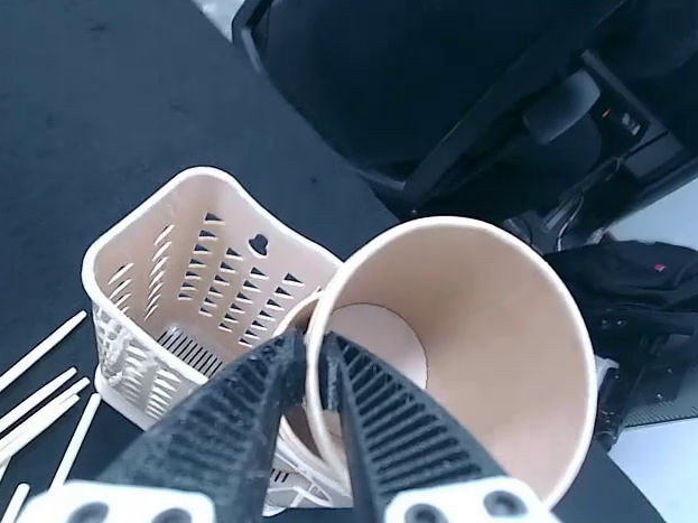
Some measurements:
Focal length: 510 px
Question: Can you tell how far the basket located at column 184, row 273 is from the camera? Report lengths in mm.
Answer: 305 millimetres.

Question: Check if the point at column 295, row 161 is closer to camera than the dark chair located at column 462, row 94. Return a boolean.
Answer: True

Question: Depth reading at the point at column 682, row 514? Report lengths in mm.
Answer: 930 millimetres.

Question: in the picture how much farther away the point at column 678, row 251 is than the point at column 29, row 132
Report lengths in mm.
Answer: 883 millimetres.

